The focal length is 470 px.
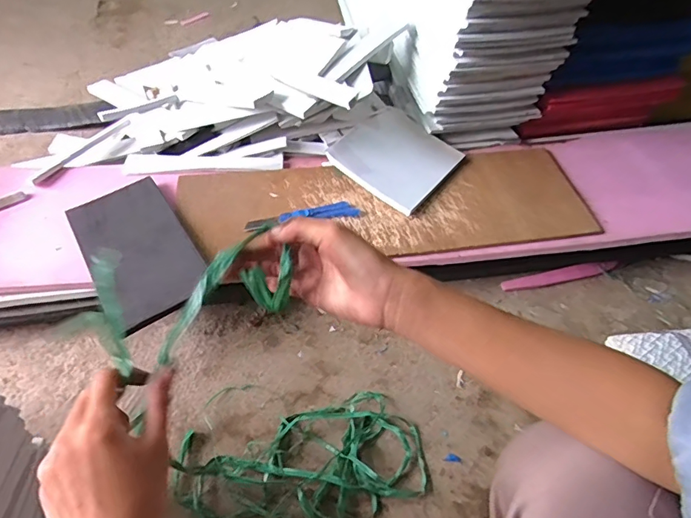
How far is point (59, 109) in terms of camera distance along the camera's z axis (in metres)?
1.035

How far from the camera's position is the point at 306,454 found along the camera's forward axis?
0.657 meters

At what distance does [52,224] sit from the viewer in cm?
76.8

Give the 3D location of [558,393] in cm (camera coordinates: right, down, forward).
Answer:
(13.9, 8.8, 30.9)

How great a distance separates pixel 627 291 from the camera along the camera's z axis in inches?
33.59

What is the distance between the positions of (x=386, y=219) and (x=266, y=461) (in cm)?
42.1

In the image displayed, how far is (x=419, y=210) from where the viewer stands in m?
0.820

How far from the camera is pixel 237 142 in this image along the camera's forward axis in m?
0.889

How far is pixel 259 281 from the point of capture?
1.219 ft

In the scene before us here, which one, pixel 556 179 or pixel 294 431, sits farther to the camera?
pixel 556 179

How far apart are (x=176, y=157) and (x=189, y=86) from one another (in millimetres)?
204

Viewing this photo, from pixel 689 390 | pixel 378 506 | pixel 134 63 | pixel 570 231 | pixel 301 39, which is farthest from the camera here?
pixel 134 63

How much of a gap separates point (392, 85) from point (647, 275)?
0.635 metres

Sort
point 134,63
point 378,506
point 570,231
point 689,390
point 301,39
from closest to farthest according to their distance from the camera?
point 689,390 < point 378,506 < point 570,231 < point 301,39 < point 134,63

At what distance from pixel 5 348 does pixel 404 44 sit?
2.977ft

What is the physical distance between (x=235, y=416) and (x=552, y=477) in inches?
19.31

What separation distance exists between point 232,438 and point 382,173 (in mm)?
491

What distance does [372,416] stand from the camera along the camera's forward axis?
68.0 centimetres

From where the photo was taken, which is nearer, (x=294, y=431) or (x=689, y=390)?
(x=689, y=390)

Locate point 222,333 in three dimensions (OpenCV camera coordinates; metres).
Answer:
(-0.202, 0.122, 0.765)

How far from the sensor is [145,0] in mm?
1411

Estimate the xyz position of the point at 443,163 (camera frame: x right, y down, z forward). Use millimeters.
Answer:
(176, -173, 854)
